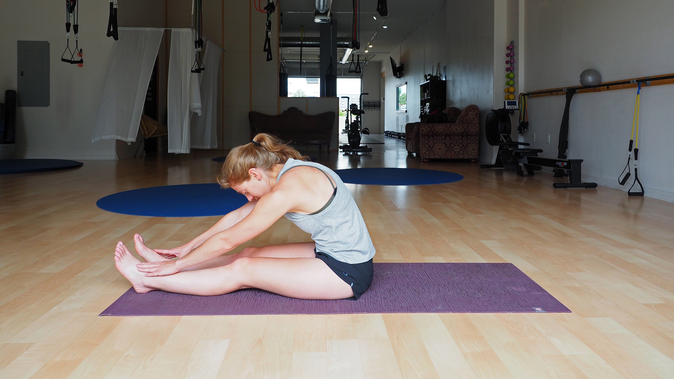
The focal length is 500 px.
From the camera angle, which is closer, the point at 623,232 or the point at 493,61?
the point at 623,232

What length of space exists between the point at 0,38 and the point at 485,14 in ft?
25.7

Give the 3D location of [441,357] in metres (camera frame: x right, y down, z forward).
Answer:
(0.30, 0.49, 1.46)

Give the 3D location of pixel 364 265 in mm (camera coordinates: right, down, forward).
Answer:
(101, 283, 1853)

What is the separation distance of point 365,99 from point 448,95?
1241cm

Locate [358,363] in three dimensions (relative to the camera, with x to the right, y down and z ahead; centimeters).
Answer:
(6, 49, 142)

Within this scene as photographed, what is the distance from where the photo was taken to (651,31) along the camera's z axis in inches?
176

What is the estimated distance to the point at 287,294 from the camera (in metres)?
1.86

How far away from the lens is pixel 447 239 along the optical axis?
296 cm

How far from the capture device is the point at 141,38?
302 inches

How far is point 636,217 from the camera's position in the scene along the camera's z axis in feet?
11.7

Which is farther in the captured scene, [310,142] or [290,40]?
[290,40]

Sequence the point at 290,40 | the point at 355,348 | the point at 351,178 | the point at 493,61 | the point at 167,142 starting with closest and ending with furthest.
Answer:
1. the point at 355,348
2. the point at 351,178
3. the point at 493,61
4. the point at 167,142
5. the point at 290,40

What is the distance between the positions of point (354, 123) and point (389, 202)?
20.3 ft

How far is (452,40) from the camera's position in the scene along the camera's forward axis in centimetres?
1041

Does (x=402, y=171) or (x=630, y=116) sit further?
(x=402, y=171)

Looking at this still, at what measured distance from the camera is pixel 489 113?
7.19 metres

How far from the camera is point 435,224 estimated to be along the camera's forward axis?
3.39 m

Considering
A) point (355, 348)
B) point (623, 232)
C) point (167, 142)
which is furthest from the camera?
point (167, 142)

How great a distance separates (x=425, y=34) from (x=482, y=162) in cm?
620

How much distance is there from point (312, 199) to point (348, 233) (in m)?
0.20

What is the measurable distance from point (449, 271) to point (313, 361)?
104 cm

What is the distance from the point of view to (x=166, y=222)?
11.1 feet
